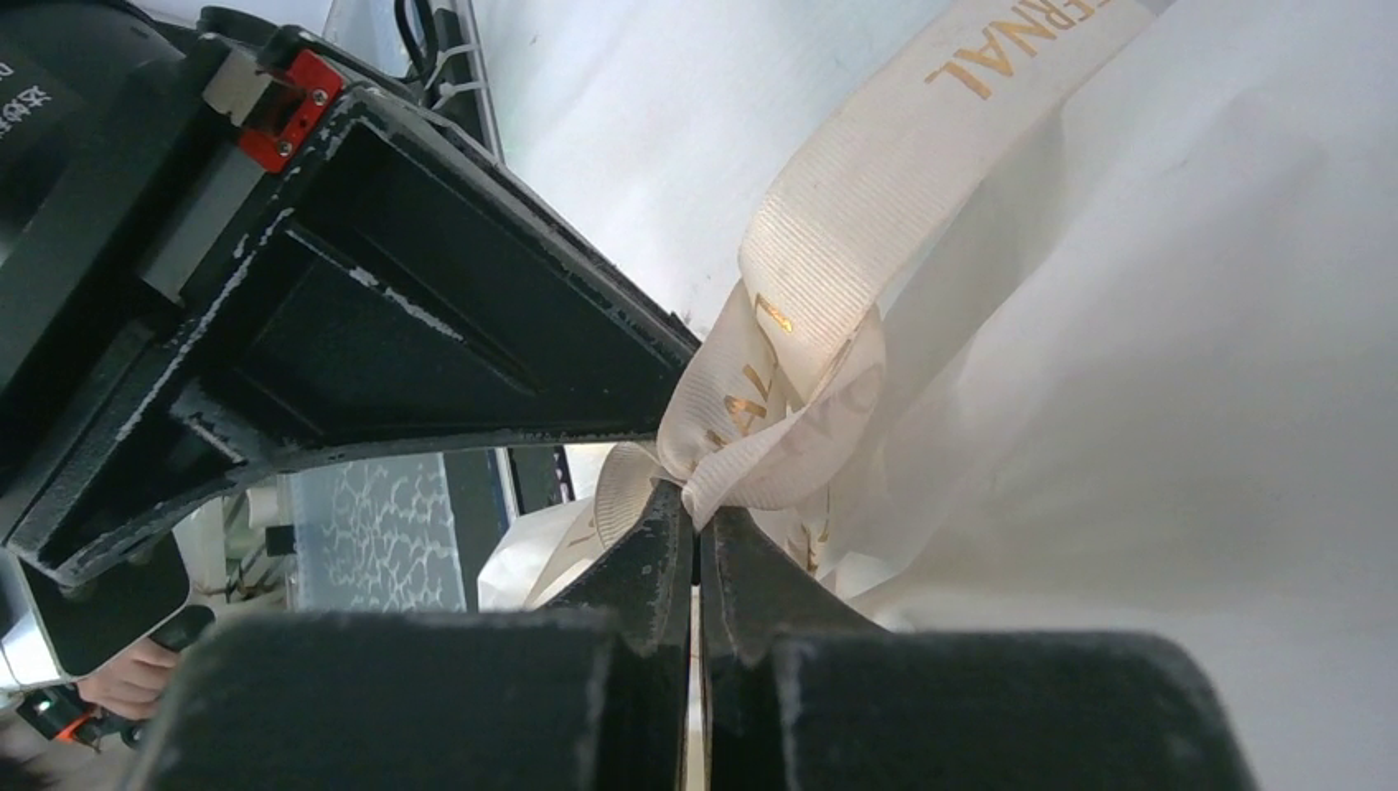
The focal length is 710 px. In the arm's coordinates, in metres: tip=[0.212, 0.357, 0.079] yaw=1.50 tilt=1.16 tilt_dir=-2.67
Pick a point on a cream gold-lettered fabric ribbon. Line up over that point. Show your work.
Cream gold-lettered fabric ribbon: at (778, 388)
Going straight down, the gripper lands at: (871, 461)
Gap right in the picture ≈ 0.023 m (measured in the arm's xy plane; from this camera angle, the point appears left of the landing spot)
Gap up in the picture ≈ 0.018 m
Picture right, in the arm's axes = (cos(yaw), sin(yaw)) = (cos(1.50), sin(1.50)) = (0.071, 0.997)
Picture up, in the arm's axes = (-sin(yaw), cos(yaw)) = (-0.997, 0.071)
Move = gap right × picture right + gap up × picture up = 0.023 × (0.071, 0.997) + 0.018 × (-0.997, 0.071) = (-0.016, 0.024) m
Goal = tip + move = (0.212, 0.357) + (-0.016, 0.024) = (0.196, 0.381) m
Length of the move = √((-0.016)² + 0.024²) = 0.029 m
Lined up before moving (within 0.02 m)? 0.029 ≥ 0.02, so no
